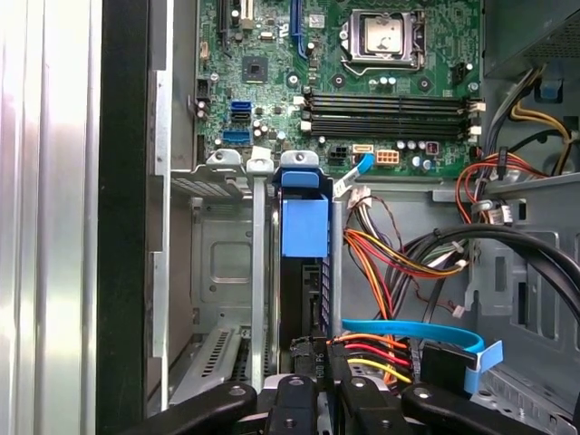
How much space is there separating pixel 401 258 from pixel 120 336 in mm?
175

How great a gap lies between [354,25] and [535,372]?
0.978ft

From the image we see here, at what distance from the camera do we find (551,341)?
22.9cm

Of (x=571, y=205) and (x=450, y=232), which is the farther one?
(x=450, y=232)

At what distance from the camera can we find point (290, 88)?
0.302m

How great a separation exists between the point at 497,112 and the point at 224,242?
10.37 inches

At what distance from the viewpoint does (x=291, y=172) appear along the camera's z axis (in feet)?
0.517

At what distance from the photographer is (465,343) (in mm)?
163

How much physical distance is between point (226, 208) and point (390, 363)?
197 millimetres

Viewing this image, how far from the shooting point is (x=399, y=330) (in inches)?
7.77

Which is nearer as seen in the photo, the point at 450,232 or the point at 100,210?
the point at 100,210

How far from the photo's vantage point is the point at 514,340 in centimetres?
26.5

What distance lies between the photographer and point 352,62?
0.302 m

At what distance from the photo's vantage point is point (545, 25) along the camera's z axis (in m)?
0.249

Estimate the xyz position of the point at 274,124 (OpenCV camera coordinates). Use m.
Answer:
(-0.013, -0.082, 0.301)

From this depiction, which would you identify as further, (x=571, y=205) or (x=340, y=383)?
(x=571, y=205)

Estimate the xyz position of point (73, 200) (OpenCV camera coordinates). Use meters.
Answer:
(-0.188, -0.019, 0.309)

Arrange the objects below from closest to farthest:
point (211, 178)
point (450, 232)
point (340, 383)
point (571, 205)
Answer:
1. point (340, 383)
2. point (211, 178)
3. point (571, 205)
4. point (450, 232)

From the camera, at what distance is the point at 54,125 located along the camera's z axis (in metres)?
0.309

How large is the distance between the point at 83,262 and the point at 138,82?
0.223 metres

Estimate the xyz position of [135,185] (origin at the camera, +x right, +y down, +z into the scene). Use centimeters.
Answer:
(-6.2, -1.5, 14.3)

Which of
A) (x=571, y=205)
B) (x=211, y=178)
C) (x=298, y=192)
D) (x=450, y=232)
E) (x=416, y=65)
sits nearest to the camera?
(x=298, y=192)

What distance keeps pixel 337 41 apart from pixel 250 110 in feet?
0.317
